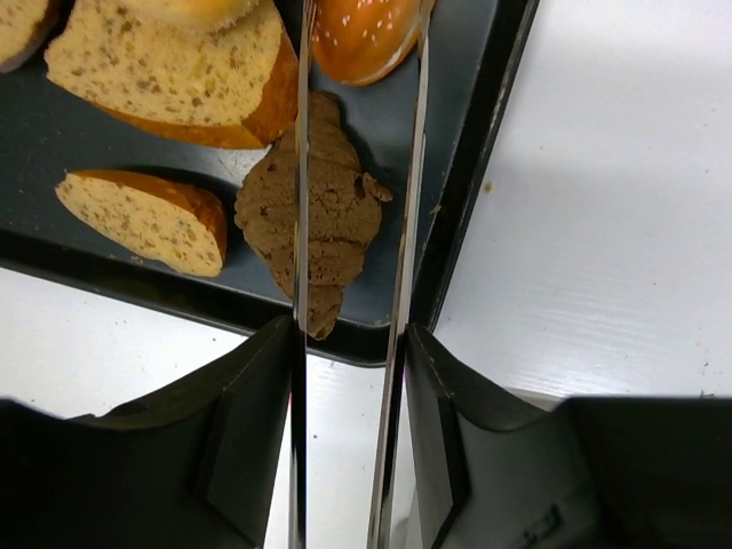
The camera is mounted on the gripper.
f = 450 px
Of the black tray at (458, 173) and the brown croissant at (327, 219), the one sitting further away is the black tray.
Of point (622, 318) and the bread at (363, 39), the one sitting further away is point (622, 318).
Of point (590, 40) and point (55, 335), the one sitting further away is point (55, 335).
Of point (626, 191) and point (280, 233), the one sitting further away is point (626, 191).
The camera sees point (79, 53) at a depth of 20.9 centimetres.
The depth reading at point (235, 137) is 21.6 centimetres.
